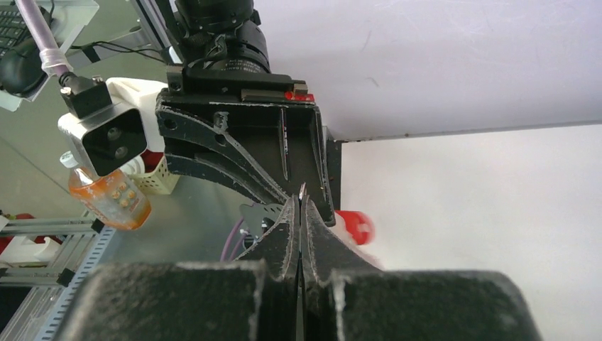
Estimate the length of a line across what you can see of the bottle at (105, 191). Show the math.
Physical span ≈ 20.0 cm
Endpoints: (62, 154), (142, 223)
Span in pixels = sqrt((142 - 62)^2 + (223 - 154)^2) = 106 px
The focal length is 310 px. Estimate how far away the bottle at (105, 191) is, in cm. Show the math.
Distance from the camera = focal length * physical span / span in pixels = 310 * 20.0 / 106 = 58.5 cm
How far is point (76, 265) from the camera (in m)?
0.63
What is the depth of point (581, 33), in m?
0.56
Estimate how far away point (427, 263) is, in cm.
50.0
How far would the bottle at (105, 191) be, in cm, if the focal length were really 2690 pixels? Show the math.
Distance from the camera = focal length * physical span / span in pixels = 2690 * 20.0 / 106 = 507.5 cm
